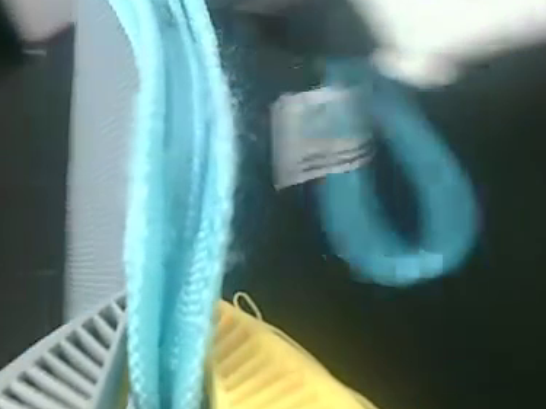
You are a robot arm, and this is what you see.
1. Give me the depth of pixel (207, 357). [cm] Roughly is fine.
11 centimetres
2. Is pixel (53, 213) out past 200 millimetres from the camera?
Yes
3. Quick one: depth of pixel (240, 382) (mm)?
99 millimetres
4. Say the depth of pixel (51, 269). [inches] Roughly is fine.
14 inches
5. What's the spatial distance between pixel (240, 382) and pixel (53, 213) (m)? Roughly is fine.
0.31 metres
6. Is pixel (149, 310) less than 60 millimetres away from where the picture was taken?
No
